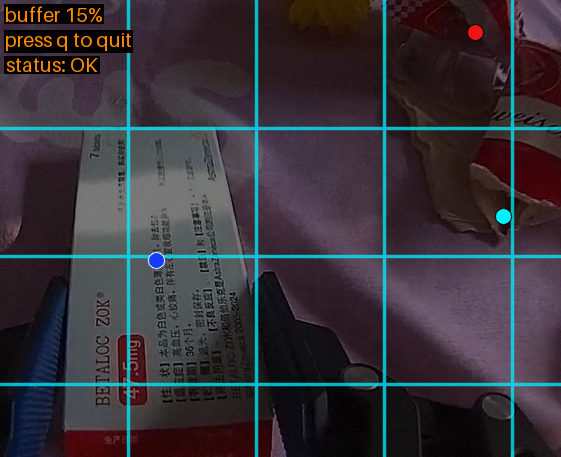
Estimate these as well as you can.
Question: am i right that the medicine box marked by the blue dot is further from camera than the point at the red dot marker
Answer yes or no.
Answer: no

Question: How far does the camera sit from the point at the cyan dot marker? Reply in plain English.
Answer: Its depth is about 0.186 meters.

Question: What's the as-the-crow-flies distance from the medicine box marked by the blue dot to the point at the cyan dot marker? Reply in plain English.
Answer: Just about 0.144 meters.

